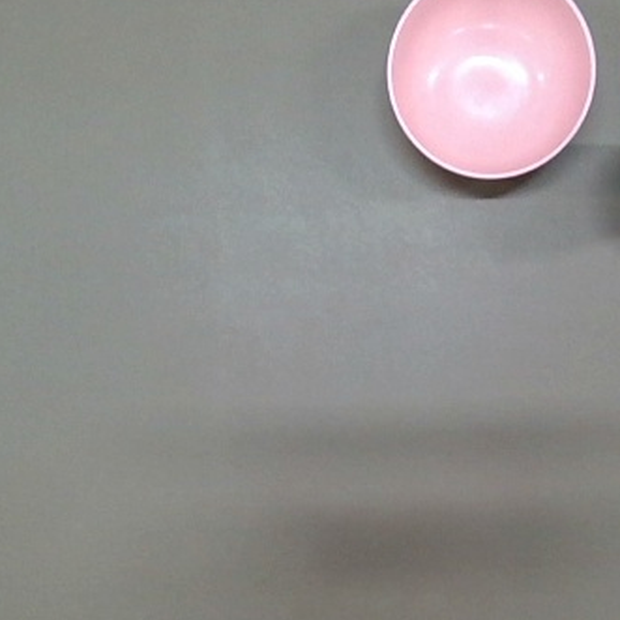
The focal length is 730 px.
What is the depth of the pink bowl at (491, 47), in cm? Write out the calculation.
Real size ≈ 13.5 cm
Edges: (388, 71), (594, 71)
Size in pixels = 594 − 388 = 206 px
Distance = focal length × real size ÷ size in pixels = 730 × 13.5 ÷ 206 = 47.8 cm
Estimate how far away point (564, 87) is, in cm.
48.4
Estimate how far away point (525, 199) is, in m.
0.528
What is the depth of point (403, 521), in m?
0.557
